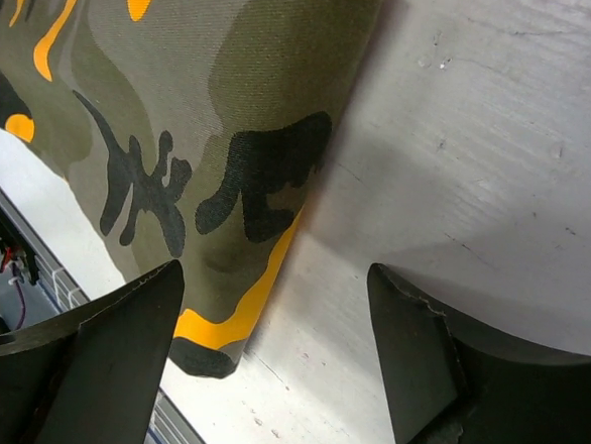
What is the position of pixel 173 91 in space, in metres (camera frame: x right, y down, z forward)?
(-0.041, -0.045, 0.135)

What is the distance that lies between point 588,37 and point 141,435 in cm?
14.8

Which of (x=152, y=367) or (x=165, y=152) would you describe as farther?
(x=165, y=152)

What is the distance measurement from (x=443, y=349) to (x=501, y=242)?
0.051 m

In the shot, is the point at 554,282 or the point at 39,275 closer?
the point at 554,282

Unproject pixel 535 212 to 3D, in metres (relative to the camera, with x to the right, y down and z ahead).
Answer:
(0.064, -0.003, 0.106)

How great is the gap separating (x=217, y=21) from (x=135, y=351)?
0.092 meters

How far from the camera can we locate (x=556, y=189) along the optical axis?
0.101 metres

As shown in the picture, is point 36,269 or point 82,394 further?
point 36,269

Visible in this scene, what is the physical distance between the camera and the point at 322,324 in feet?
0.586

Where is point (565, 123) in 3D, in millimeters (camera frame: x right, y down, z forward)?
(65, -24, 95)

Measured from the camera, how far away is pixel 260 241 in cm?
14.6

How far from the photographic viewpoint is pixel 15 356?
61 mm

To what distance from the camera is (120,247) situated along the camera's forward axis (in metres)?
0.231

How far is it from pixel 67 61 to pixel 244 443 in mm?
261

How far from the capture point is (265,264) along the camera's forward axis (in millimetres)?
159

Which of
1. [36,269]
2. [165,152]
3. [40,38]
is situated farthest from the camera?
[36,269]

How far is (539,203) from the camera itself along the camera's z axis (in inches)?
4.11

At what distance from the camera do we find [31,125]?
0.906ft

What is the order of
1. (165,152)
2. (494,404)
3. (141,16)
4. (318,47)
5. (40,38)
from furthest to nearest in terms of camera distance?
(40,38), (165,152), (141,16), (318,47), (494,404)

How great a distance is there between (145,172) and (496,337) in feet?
0.507

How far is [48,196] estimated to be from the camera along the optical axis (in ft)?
1.260

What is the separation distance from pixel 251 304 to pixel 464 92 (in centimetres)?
12.0
